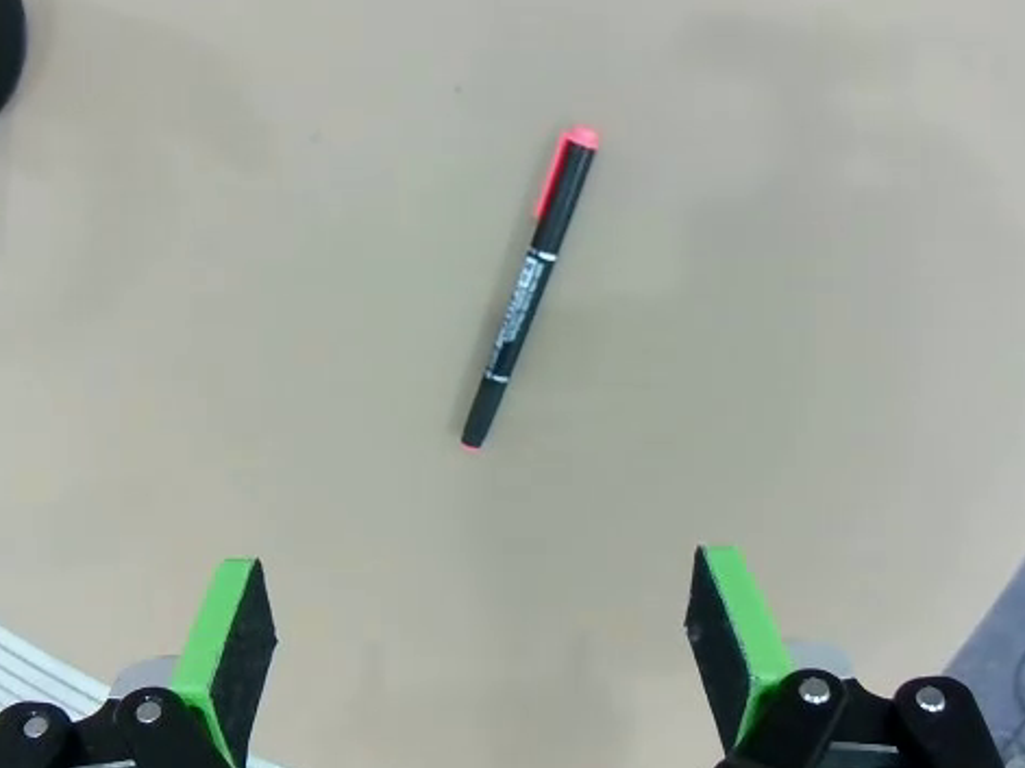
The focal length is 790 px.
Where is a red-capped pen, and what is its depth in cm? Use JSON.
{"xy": [577, 149], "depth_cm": 27.6}
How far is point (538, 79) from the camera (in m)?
0.278
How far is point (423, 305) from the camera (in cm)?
31.2
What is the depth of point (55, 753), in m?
0.083
